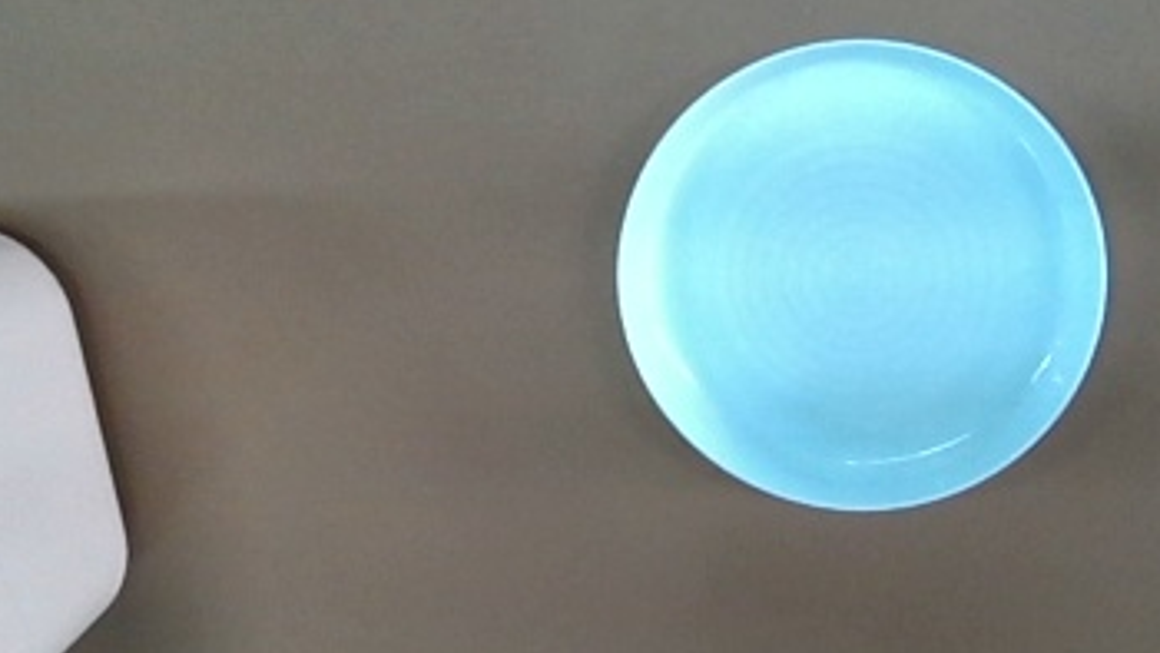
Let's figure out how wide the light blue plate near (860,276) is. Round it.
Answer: 18 cm.
